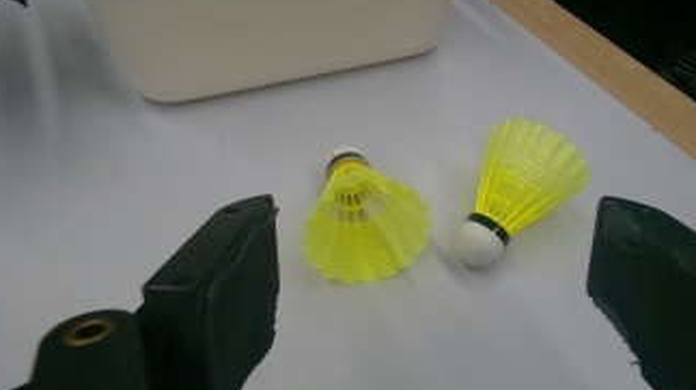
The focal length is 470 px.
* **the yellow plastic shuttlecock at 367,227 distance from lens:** 26.7 centimetres
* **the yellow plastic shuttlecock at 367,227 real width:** 6.1 centimetres
